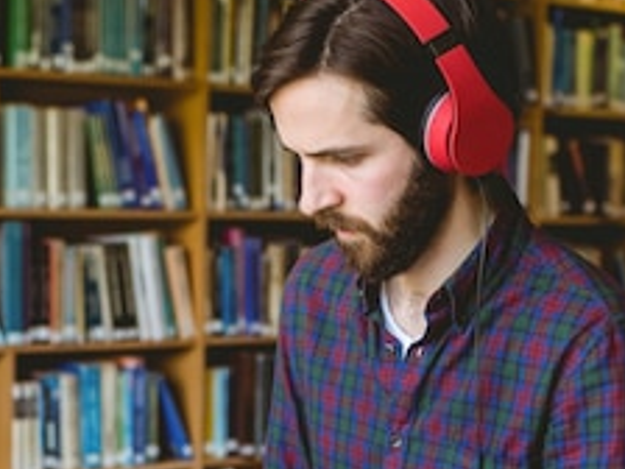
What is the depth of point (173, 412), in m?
4.86
